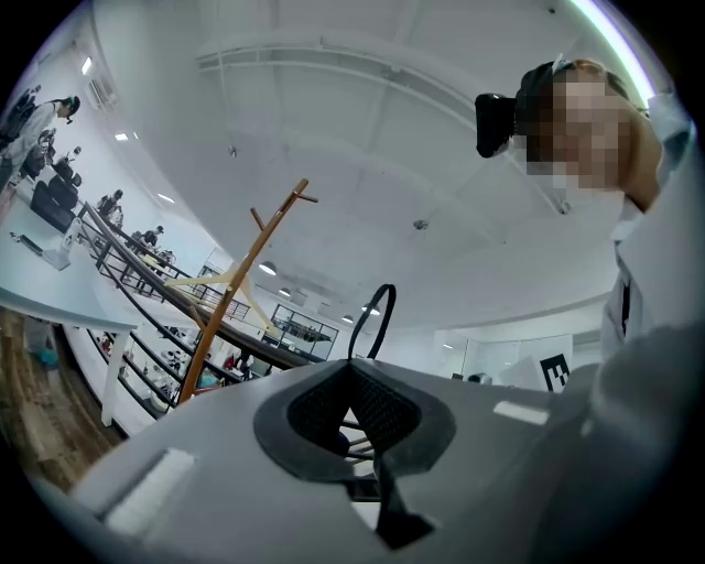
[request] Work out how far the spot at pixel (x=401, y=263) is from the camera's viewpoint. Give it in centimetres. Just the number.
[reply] 376.3
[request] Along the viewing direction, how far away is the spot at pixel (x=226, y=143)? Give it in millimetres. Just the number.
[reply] 2018
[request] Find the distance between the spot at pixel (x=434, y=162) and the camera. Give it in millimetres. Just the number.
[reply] 1815
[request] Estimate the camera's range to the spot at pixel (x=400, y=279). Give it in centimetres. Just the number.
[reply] 426.5
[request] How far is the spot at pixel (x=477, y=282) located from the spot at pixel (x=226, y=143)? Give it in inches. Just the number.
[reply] 207.4
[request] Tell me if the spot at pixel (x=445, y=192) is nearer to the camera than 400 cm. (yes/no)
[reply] Yes
